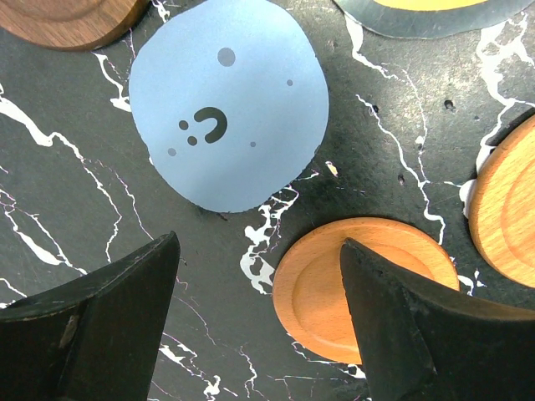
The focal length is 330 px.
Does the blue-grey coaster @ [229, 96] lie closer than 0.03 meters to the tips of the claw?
No.
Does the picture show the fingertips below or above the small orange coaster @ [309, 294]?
Above.
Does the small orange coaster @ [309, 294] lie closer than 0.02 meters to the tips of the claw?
No.
